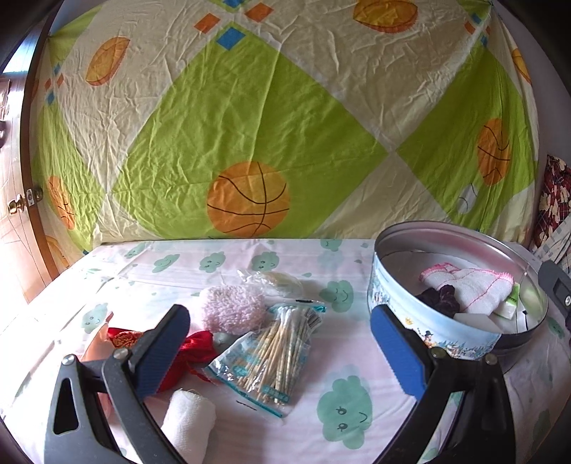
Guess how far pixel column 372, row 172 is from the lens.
33.7 centimetres.
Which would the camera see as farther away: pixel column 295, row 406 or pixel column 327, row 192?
Pixel column 327, row 192, I'd say.
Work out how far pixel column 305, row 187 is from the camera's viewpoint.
It's 35.3 centimetres away.
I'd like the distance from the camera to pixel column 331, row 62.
It's 24.3 centimetres away.
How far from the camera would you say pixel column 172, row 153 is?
The camera is 32.3 centimetres from pixel column 172, row 153.
